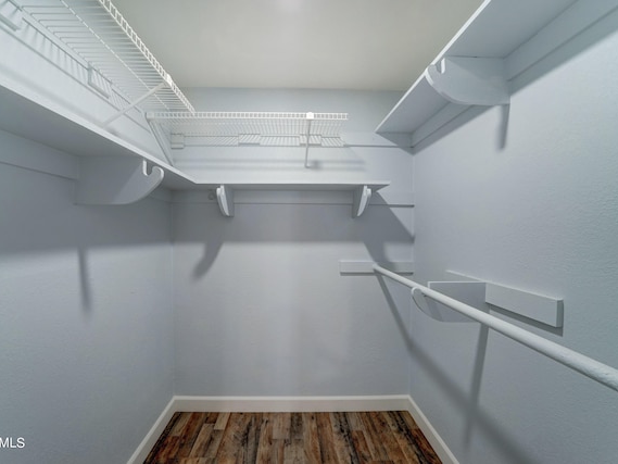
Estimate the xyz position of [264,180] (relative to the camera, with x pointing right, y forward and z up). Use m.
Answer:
(-0.28, 1.57, 0.32)

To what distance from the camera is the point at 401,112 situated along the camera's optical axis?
4.62 feet

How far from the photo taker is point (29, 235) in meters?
0.72

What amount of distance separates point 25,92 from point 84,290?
74cm

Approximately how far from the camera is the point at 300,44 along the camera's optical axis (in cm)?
125

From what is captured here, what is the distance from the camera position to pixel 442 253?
139cm

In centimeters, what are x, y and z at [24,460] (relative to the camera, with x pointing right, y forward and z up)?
(-83, 70, -66)

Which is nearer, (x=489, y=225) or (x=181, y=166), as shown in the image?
(x=489, y=225)

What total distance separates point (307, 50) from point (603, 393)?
1.63 m

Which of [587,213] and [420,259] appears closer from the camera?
[587,213]

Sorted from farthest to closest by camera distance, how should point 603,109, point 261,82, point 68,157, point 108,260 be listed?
point 261,82, point 108,260, point 68,157, point 603,109

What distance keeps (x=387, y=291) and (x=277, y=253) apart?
76 cm

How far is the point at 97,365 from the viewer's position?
0.97m

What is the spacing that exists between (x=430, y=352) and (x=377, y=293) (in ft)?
1.39

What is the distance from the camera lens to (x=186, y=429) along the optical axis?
1.48 m

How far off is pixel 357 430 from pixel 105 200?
176 centimetres

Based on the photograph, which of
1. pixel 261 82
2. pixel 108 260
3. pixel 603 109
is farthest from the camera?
pixel 261 82

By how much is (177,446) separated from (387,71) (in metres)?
2.40

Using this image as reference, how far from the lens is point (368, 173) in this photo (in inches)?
67.0

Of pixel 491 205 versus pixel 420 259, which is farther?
pixel 420 259

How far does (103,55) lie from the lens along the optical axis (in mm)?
1002

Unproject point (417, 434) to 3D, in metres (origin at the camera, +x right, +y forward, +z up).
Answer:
(0.62, 1.52, -1.17)

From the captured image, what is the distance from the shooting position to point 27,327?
711 mm
